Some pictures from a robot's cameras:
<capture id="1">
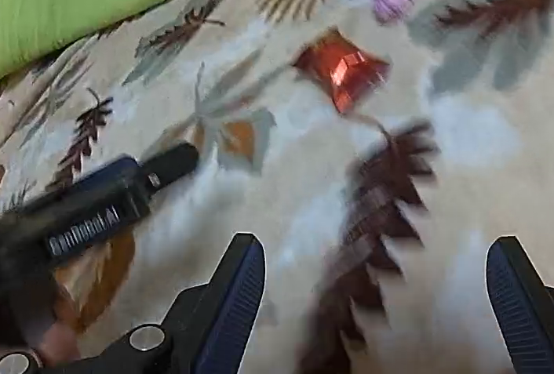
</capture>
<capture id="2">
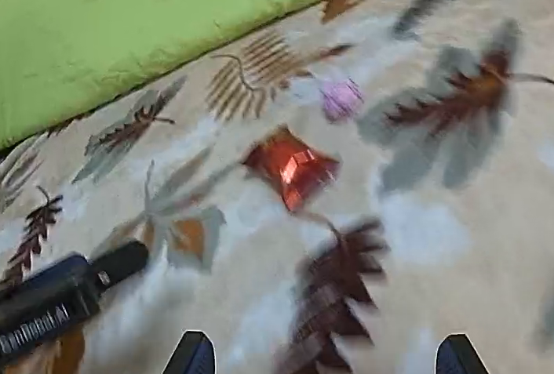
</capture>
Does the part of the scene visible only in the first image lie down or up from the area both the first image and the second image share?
down
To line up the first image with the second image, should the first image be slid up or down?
down
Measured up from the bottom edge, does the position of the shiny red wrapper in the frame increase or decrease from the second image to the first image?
increase
